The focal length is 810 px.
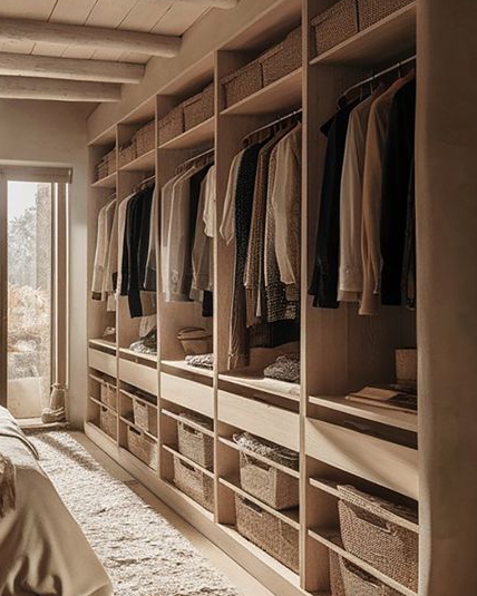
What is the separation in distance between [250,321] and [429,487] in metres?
1.57

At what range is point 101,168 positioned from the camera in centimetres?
616

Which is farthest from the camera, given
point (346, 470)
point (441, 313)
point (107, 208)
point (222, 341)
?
point (107, 208)

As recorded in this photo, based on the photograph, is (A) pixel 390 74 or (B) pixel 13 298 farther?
(B) pixel 13 298

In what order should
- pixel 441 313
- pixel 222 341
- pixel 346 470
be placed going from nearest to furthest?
pixel 441 313 → pixel 346 470 → pixel 222 341

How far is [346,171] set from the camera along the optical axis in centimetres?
262

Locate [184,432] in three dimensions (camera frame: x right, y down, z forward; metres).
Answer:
(-0.28, 0.70, 4.16)

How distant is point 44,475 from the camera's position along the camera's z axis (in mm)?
3008

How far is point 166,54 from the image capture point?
4.34 meters

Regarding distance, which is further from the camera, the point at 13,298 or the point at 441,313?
the point at 13,298

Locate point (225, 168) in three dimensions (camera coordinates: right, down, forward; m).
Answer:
(-0.06, -0.59, 3.70)

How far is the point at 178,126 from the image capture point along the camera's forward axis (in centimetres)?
432

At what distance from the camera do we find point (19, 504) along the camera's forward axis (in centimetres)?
287

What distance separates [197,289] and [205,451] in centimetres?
80

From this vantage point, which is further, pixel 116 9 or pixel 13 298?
pixel 13 298

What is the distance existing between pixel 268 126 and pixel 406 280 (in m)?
1.28

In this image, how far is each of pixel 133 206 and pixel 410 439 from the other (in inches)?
112

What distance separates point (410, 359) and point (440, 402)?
1.58ft

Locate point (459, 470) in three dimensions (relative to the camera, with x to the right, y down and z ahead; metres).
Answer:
(0.60, 0.47, 2.22)

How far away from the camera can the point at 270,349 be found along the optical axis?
374 cm

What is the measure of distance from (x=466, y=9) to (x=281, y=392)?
1.54 meters

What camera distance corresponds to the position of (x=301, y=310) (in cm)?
291

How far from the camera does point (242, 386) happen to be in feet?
11.9
